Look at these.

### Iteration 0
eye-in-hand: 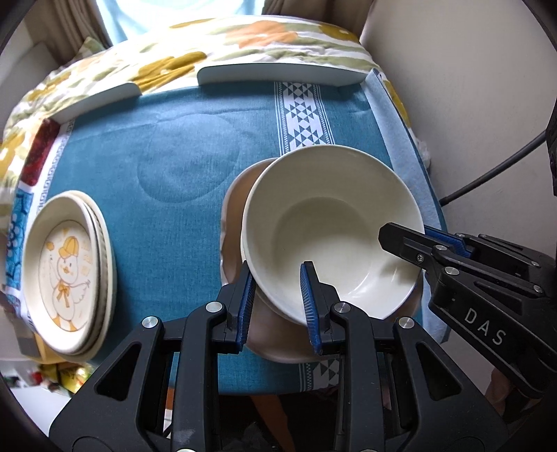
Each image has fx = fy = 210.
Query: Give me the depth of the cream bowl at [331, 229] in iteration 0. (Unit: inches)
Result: Roughly 6.3 in from the viewpoint.

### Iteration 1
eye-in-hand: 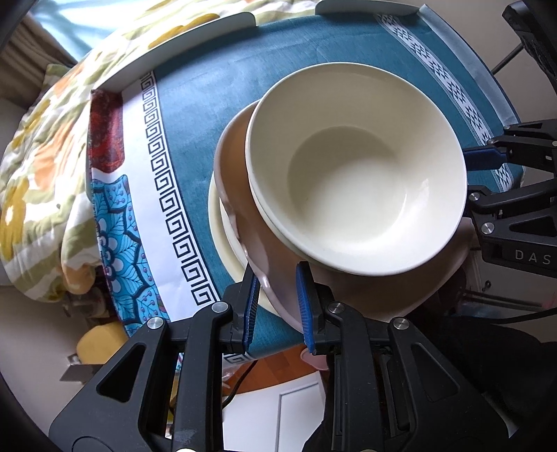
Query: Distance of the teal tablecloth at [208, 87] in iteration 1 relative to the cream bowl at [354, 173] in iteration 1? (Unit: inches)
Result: About 8.2 in.
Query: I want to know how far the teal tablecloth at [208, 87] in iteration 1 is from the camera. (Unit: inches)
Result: Somewhere near 8.7 in.
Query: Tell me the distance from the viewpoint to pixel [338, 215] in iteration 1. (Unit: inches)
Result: Approximately 5.0 in.
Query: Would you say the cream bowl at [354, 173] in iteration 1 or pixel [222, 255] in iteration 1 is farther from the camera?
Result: Pixel [222, 255] in iteration 1 lies farther out.
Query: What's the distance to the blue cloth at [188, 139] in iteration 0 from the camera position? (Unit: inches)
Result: Somewhere near 9.5 in.
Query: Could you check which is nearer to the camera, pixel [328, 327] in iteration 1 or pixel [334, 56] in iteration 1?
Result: Pretty sure it's pixel [328, 327] in iteration 1.
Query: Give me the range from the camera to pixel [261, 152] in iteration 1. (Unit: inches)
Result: That's 4.3 in.
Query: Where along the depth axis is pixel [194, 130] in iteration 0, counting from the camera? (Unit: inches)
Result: I'd estimate 9.7 in.
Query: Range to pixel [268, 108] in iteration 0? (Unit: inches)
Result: Its depth is about 10.5 in.
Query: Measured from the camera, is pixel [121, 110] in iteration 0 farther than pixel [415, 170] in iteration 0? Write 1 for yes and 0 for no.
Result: 1
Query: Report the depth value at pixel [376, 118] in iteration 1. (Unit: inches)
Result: 4.8 in.
